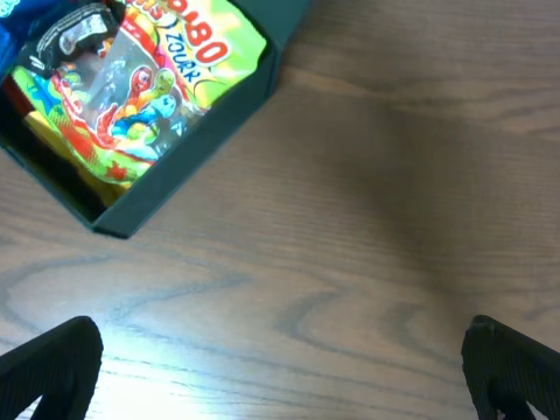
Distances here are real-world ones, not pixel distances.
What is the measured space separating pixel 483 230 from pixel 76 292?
36.4cm

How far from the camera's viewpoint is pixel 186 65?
27.1cm

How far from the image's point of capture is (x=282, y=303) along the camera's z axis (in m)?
0.325

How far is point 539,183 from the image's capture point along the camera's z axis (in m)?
0.370

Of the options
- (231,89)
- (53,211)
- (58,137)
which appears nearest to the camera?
(231,89)

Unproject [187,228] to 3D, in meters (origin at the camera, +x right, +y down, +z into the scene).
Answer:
(-0.079, 0.016, 0.325)

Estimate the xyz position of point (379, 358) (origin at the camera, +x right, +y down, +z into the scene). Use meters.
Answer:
(0.086, 0.129, 0.327)

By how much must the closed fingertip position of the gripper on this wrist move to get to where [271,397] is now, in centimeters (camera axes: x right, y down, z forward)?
(-0.6, 12.1, 21.8)

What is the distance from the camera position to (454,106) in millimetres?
372

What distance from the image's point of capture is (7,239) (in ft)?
1.005

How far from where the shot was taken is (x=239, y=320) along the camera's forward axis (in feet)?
1.046

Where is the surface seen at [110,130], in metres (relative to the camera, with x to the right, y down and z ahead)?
(-0.126, -0.059, 0.279)

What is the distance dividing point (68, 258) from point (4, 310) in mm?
62

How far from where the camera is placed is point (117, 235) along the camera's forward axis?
11.52 inches

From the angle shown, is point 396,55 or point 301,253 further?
point 396,55

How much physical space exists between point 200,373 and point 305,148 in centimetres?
21.3

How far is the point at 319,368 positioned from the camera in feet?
1.051

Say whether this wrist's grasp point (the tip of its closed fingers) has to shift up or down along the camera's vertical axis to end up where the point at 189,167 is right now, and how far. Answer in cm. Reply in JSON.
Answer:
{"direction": "up", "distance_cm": 6.9}

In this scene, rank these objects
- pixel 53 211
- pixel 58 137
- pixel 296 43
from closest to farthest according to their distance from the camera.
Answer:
1. pixel 58 137
2. pixel 53 211
3. pixel 296 43

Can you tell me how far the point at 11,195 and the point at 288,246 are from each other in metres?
0.237

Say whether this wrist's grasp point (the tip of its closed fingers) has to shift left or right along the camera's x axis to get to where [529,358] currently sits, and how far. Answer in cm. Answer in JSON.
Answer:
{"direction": "right", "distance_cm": 4.8}

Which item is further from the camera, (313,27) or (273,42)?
(313,27)

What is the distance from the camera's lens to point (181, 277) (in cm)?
31.8

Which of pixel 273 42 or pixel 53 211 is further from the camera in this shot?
pixel 53 211

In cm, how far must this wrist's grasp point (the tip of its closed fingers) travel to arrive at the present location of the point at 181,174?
23.0

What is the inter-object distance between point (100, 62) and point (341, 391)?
1.065 ft

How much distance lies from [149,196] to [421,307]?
25.0cm
